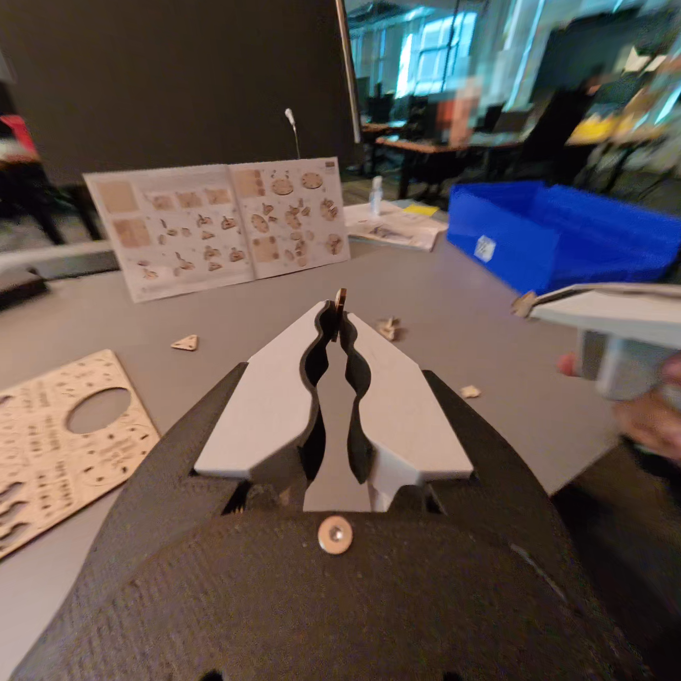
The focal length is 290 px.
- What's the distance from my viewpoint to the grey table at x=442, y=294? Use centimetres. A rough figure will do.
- Close to 45 centimetres.
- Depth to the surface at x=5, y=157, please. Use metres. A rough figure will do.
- The depth is 1.14 metres.
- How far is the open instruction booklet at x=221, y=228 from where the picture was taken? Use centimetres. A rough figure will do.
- Approximately 44 centimetres.
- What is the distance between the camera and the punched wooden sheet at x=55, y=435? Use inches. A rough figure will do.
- The camera is 10 inches from the punched wooden sheet at x=55, y=435.
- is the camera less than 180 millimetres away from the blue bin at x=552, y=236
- No.
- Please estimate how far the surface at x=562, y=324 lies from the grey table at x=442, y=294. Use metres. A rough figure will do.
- Close to 0.16 metres.
